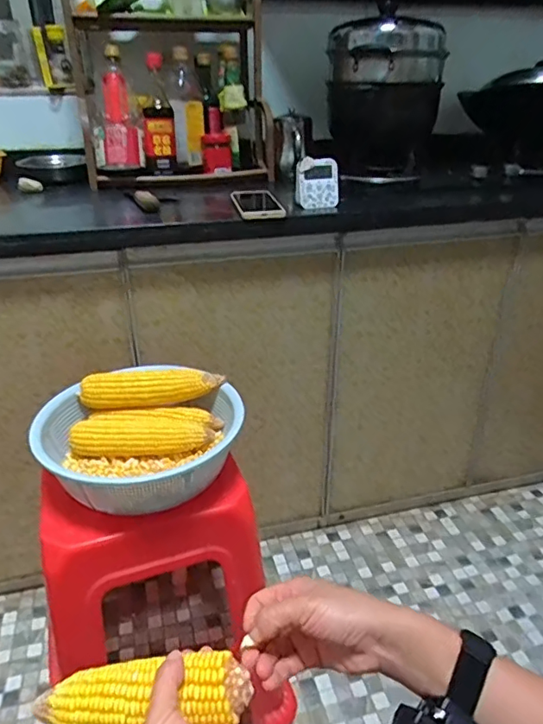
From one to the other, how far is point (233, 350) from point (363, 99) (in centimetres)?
58.5

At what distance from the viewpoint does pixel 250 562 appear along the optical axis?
2.543ft

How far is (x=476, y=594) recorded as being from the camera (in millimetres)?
1147

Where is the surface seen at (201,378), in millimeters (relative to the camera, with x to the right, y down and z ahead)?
(-110, 26, 813)

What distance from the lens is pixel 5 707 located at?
0.94 meters

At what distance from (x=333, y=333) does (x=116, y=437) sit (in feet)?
1.63

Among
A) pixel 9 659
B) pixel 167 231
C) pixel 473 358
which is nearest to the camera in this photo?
pixel 167 231

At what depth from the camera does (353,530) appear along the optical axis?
1.31 metres

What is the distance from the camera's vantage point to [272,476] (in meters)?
1.22

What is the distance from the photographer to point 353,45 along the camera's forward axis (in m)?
1.07

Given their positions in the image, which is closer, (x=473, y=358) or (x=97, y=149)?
(x=97, y=149)

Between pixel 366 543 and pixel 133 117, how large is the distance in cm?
110.7

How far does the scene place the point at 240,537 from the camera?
75.7 cm

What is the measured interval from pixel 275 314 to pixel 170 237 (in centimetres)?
25.4

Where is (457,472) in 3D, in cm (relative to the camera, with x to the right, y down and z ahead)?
(48.0, 28.5, 135.6)

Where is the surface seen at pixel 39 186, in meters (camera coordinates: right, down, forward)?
(-0.482, -0.364, 1.070)

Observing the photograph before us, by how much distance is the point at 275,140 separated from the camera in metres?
1.15

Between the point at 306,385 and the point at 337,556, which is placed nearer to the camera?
the point at 306,385

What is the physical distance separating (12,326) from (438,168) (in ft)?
3.21

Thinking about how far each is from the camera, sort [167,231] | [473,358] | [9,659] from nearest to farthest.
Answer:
[167,231]
[9,659]
[473,358]

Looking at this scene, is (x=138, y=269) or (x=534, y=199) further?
(x=534, y=199)

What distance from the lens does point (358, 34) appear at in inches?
42.07

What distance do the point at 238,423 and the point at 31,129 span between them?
976 mm
